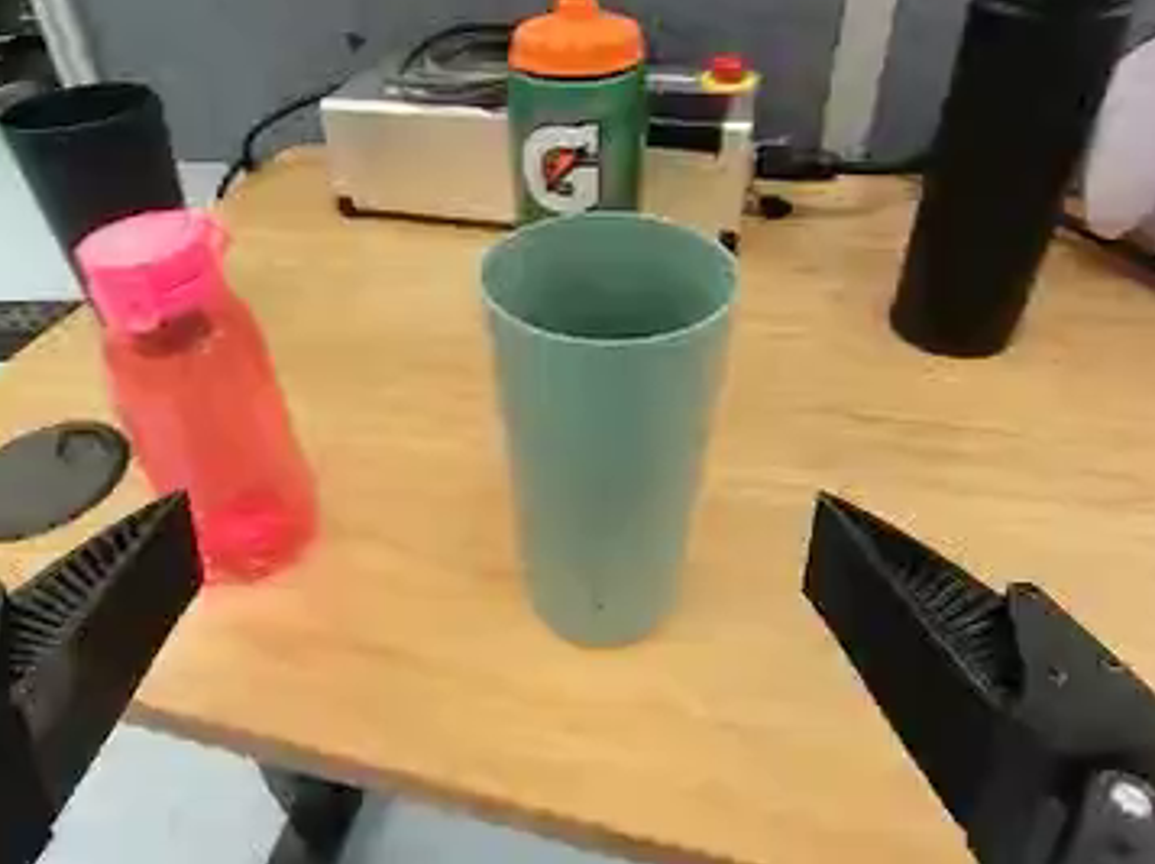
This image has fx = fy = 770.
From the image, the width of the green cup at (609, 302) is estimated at 68 mm.
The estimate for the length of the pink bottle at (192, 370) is 172 mm.
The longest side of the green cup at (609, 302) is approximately 167 mm.
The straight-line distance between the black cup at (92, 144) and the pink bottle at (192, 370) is 197 mm.
